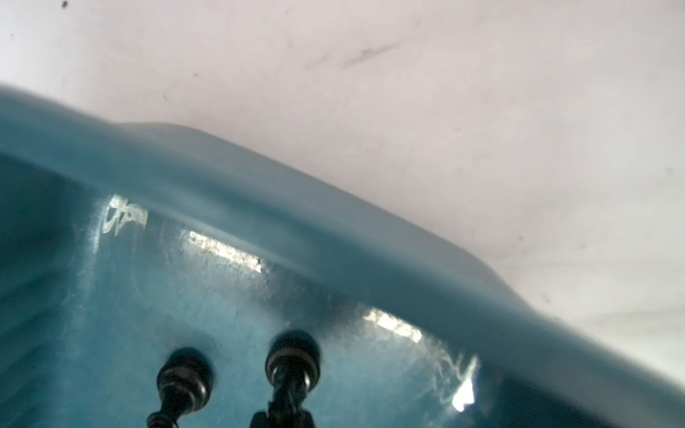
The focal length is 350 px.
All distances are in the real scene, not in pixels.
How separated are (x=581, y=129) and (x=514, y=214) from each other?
0.075ft

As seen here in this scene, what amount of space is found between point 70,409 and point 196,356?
67 millimetres

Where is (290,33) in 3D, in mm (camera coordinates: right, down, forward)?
(-14, -42, 89)

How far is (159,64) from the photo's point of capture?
0.090 meters

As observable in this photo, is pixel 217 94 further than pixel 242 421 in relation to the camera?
No

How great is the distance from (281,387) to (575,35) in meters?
0.109

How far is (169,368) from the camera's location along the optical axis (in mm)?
110

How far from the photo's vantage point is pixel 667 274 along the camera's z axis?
10.8 centimetres

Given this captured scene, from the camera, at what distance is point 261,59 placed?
0.090m

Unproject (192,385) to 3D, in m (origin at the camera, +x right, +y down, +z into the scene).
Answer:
(-0.051, 0.054, 0.110)

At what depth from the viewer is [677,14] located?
0.295 ft

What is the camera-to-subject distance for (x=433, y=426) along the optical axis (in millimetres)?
121

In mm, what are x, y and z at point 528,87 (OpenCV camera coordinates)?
(42, -28, 94)

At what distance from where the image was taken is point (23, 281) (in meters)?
0.088

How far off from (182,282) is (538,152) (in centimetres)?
10.6

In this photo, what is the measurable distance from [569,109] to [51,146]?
0.343 feet

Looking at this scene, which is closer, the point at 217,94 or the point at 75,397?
the point at 217,94

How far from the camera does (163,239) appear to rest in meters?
0.102

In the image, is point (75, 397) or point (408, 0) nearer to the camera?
point (408, 0)

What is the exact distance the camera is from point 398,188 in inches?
3.97
